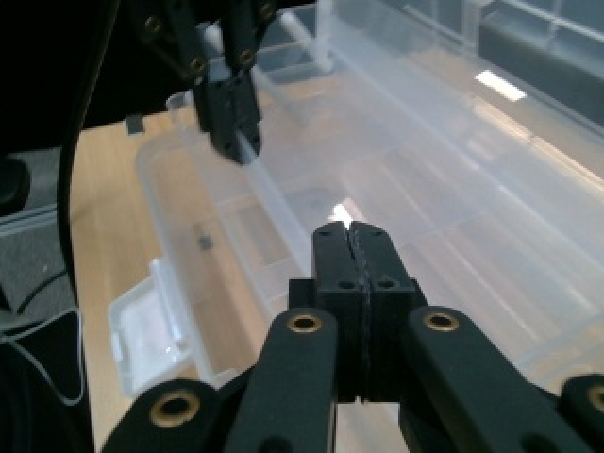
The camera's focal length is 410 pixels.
1. Which would the camera see as farther away: the spot at (78,178) or the spot at (210,270)?
The spot at (78,178)
2. Is the spot at (234,272) in excess of 8 inches from the lens?
Yes
3. In terms of distance from the camera, does the spot at (195,338) exceed the spot at (34,406)?
No
4. I need the actual distance from the spot at (210,270) to the spot at (353,323), not the on-screen one.
12 inches
